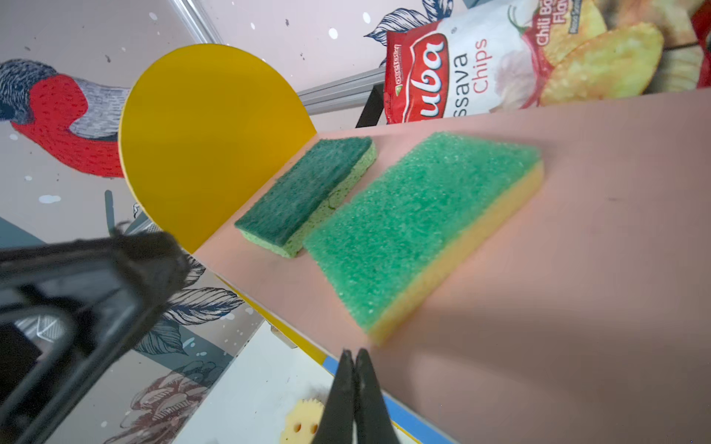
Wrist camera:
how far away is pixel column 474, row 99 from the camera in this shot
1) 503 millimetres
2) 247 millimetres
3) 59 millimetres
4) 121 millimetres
2)
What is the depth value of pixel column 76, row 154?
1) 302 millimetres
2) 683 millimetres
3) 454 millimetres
3)
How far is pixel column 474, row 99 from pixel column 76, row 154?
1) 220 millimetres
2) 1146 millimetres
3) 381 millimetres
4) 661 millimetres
4)
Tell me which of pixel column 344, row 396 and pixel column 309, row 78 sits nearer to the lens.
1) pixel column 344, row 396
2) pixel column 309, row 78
1)
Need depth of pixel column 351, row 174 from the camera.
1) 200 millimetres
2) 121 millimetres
1)
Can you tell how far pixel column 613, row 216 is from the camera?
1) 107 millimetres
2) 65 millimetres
1)
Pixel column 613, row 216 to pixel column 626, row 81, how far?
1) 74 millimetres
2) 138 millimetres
2)
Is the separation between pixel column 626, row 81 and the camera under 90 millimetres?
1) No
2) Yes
1)
